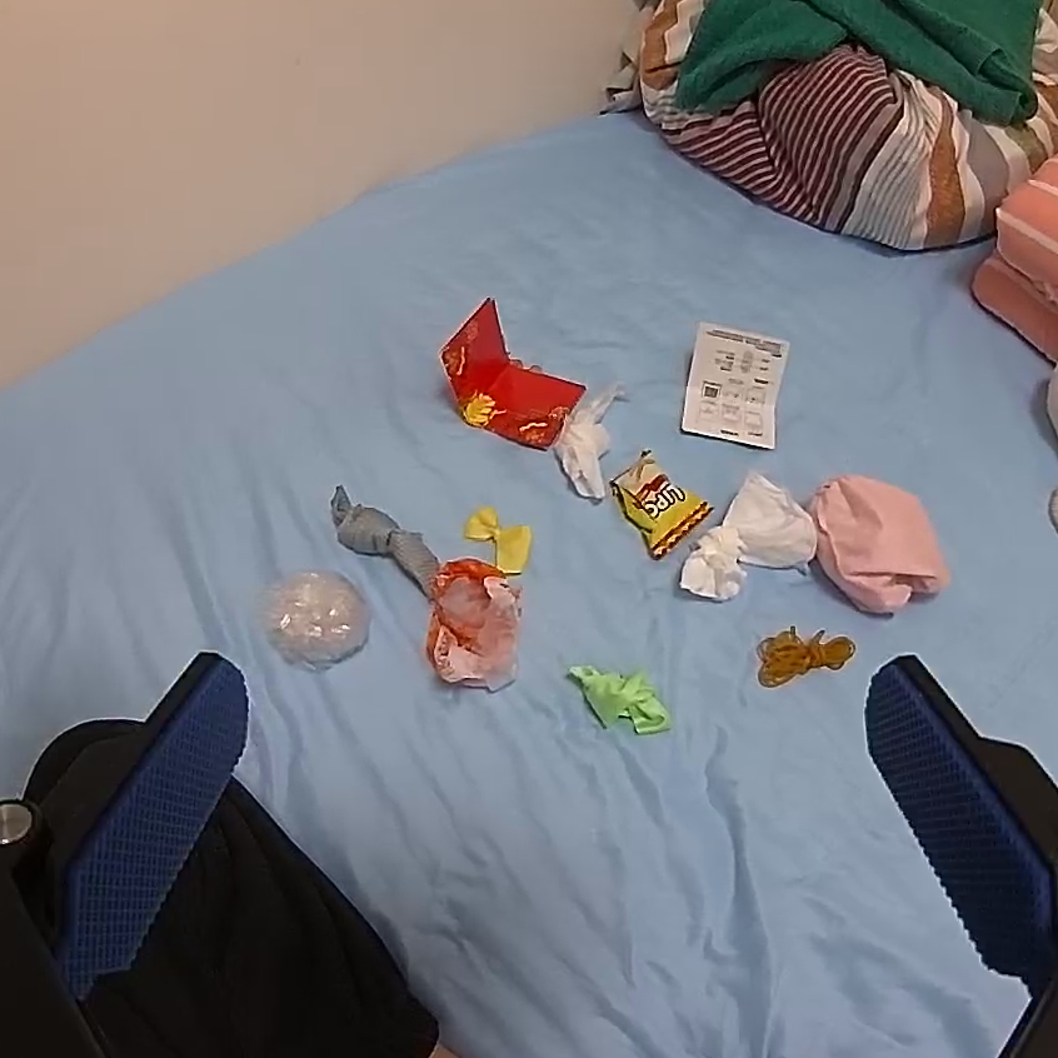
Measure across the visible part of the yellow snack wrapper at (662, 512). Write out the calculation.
True span ≈ 7.5 cm
Endpoints: (624, 472), (686, 536)
Span in pixels = √((686 - 624)² + (536 - 472)²) = 89 px
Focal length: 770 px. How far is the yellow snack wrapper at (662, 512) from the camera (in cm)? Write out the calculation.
Distance = focal length · true span / span in pixels = 770 · 7.5 / 89 = 64.9 cm
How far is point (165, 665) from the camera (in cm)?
56.0
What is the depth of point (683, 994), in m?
0.409
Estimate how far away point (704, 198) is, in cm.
95.6
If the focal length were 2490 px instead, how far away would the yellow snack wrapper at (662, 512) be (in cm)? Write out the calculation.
Distance = focal length · true span / span in pixels = 2490 · 7.5 / 89 = 209.8 cm
